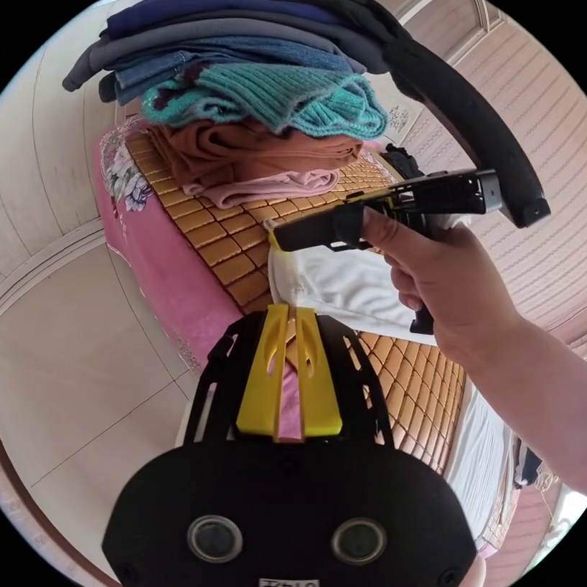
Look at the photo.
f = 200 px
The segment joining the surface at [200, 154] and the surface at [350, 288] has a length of 21.9cm.
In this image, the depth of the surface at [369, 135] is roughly 23.0cm.
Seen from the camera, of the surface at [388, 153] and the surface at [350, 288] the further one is the surface at [388, 153].
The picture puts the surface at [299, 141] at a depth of 19.0cm.
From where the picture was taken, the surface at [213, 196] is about 21.0cm away.
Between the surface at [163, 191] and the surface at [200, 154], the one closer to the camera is the surface at [200, 154].
